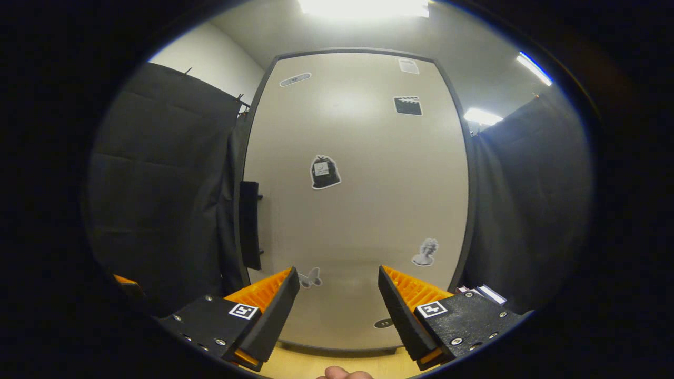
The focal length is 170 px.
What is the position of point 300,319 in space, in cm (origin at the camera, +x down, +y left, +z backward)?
(28.3, 7.4, -23.9)

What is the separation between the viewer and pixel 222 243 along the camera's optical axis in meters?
0.860

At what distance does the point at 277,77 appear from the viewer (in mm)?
245

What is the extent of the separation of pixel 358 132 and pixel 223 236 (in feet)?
3.507

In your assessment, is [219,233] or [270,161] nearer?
[270,161]

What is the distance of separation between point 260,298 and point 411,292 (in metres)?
0.107

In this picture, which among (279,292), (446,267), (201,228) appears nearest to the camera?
(279,292)

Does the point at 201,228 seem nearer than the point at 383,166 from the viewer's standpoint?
No

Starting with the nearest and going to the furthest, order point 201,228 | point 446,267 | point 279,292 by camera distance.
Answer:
point 279,292 → point 446,267 → point 201,228

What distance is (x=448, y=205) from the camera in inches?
8.64

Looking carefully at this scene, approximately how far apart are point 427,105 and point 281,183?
0.939ft

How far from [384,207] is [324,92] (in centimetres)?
23.6

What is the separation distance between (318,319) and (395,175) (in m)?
0.329

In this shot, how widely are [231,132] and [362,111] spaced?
122.9 cm

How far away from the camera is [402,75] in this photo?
22.8 centimetres

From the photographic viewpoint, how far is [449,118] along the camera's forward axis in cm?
21.8

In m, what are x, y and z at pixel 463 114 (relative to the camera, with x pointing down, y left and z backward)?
(-0.165, -0.230, -0.211)

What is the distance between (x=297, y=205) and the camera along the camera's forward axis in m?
0.240

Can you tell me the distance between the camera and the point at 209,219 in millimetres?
837

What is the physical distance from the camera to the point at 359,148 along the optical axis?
9.22 inches

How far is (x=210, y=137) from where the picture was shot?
2.772 ft

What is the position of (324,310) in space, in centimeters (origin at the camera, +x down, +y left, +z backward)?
(24.1, 2.5, -23.6)
